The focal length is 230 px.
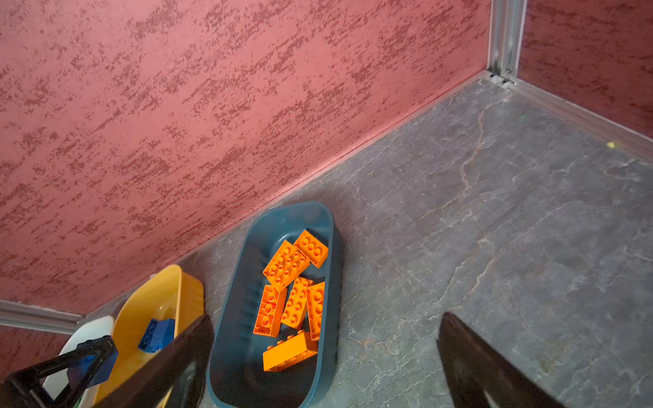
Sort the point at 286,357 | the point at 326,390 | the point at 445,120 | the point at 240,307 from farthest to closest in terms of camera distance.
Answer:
the point at 445,120
the point at 240,307
the point at 286,357
the point at 326,390

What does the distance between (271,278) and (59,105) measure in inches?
14.75

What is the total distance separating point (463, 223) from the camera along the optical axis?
300mm

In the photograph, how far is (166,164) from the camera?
16.30 inches

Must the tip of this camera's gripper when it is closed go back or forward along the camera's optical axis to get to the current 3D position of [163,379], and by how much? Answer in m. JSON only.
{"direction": "back", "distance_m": 0.025}

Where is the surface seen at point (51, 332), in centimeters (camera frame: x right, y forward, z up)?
(-72.1, 60.9, -33.5)

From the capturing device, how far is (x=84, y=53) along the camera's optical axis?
0.289m

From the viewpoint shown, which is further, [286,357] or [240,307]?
[240,307]

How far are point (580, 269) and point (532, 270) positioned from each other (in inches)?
1.49

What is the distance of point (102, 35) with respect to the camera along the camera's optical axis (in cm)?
28.2

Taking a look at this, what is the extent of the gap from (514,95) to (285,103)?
0.370 meters

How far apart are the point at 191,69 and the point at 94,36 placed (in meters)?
0.106

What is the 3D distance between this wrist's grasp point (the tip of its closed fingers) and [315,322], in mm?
238

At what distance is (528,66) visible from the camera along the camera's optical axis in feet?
1.333

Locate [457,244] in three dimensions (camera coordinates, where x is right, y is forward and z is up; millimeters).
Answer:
(171, 290, -55)

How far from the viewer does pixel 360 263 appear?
1.107ft

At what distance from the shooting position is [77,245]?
0.488 metres

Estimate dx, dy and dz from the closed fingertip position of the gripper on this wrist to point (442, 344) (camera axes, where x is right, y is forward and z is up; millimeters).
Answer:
(48, -5, -3)

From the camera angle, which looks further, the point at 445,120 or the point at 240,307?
the point at 445,120

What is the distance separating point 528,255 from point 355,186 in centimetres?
24.7

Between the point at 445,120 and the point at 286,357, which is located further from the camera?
the point at 445,120

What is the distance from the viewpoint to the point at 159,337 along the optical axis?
395 mm

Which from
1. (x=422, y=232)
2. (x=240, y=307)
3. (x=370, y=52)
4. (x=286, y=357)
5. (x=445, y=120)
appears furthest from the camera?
(x=445, y=120)

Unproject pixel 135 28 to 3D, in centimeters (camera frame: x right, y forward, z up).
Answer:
(-23.4, 28.5, 19.8)

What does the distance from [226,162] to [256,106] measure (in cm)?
12.0

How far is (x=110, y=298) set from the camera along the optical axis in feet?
2.088

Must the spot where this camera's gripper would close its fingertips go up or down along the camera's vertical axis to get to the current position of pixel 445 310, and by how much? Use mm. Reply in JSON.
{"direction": "down", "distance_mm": 69}
